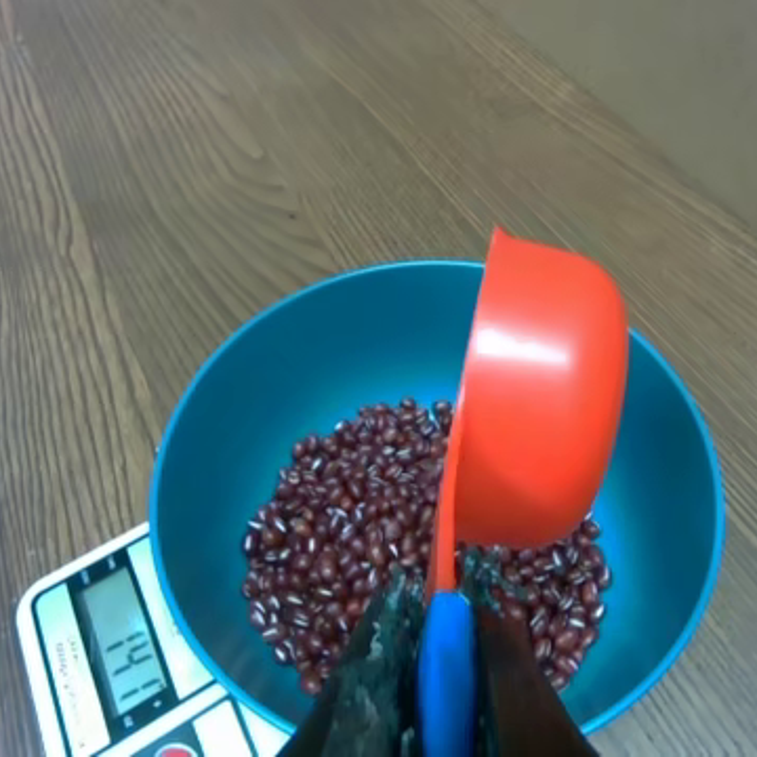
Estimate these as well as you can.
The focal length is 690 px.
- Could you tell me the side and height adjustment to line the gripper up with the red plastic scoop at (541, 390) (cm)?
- right by 1.3 cm and up by 2.3 cm
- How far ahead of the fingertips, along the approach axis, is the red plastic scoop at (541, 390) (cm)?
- 2.9 cm
